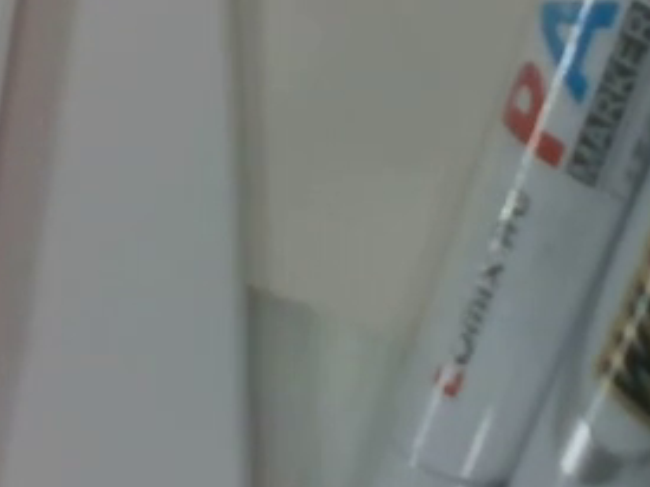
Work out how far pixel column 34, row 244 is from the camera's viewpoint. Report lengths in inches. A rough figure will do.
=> 6 inches.
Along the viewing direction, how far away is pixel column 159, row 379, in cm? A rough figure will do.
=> 16 centimetres.
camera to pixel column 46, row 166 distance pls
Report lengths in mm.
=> 157 millimetres.
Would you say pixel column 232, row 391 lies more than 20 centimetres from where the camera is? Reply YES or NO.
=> NO.
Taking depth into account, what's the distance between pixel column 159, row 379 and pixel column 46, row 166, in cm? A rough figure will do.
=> 3 centimetres.
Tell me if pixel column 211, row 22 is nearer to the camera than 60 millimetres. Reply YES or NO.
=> NO.
